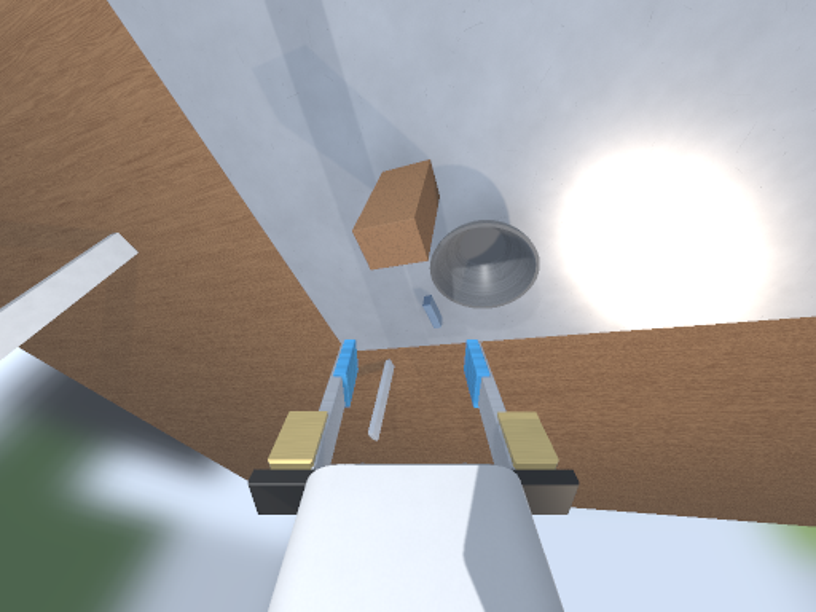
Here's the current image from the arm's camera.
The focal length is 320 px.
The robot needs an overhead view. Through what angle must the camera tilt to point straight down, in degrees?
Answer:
46
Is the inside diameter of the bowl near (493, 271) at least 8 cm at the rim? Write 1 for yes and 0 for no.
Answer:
1
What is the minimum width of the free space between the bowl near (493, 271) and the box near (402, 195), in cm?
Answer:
2
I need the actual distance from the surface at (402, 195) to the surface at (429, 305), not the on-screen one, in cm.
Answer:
21
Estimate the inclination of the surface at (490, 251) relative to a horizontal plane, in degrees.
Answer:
1
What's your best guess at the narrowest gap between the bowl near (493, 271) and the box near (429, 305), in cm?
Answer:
6
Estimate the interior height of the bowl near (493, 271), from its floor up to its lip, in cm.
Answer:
5
